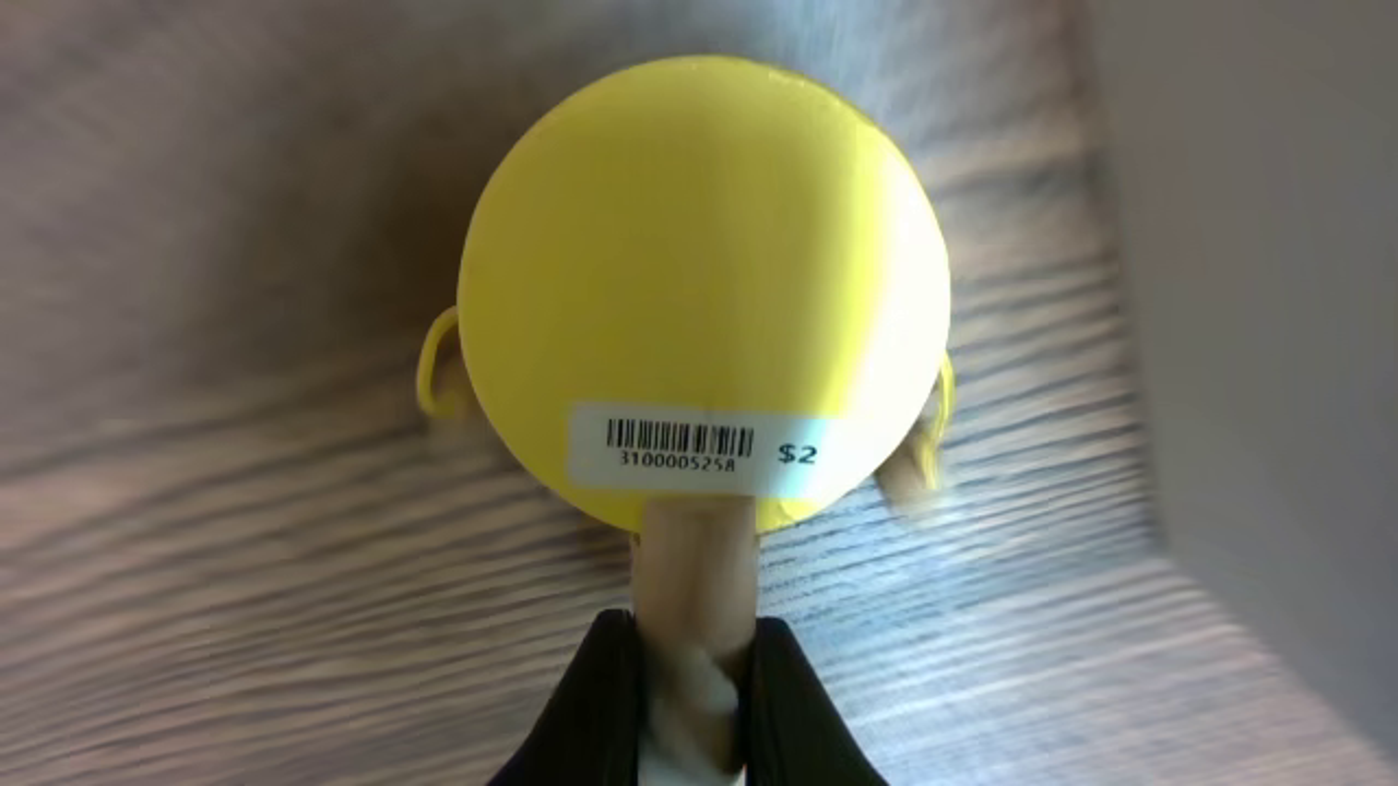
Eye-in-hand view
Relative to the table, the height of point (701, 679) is 0.04 m.
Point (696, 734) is 0.04 m above the table.
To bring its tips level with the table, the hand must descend 0.03 m.
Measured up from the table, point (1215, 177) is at 0.00 m.
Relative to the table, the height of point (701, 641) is 0.04 m.
